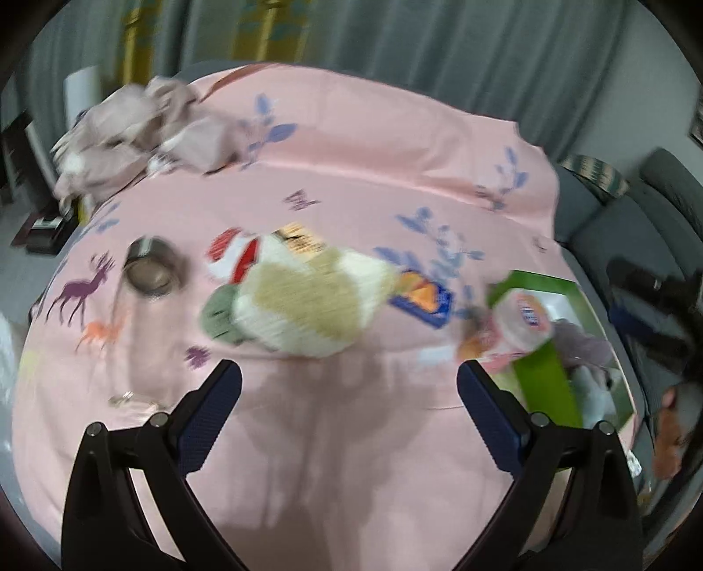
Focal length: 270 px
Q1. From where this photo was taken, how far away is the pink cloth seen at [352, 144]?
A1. Looks like 19.3 inches.

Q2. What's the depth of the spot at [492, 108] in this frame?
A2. That's 32.9 inches.

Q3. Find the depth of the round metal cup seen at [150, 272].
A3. I'd estimate 8.5 inches.

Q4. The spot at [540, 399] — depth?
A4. 9.4 inches, roughly.

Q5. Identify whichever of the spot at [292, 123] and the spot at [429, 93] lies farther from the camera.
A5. The spot at [429, 93], by depth.

